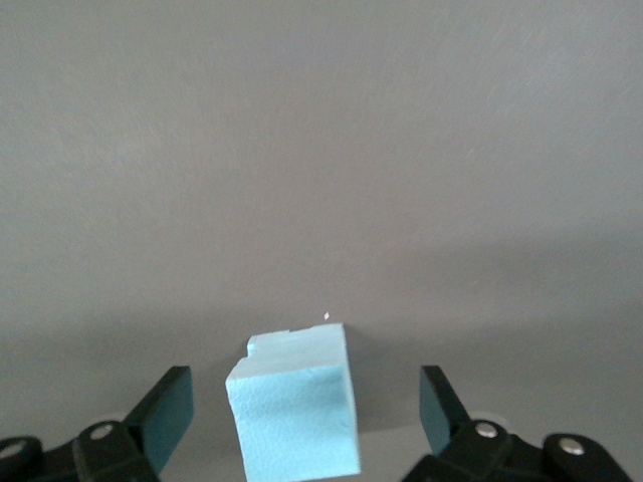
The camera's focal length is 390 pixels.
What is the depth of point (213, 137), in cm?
23.7
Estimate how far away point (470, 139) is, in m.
0.24
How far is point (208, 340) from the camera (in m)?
0.25
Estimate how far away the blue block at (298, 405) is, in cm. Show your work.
Physical size ≈ 6.0 cm
Edges: (234, 415), (354, 397)
Size in the image = √((354 - 234)² + (415 - 397)²) = 121 px
Distance from the camera = focal length · physical size / size in the image = 390 · 6.0 / 121 = 19.3 cm
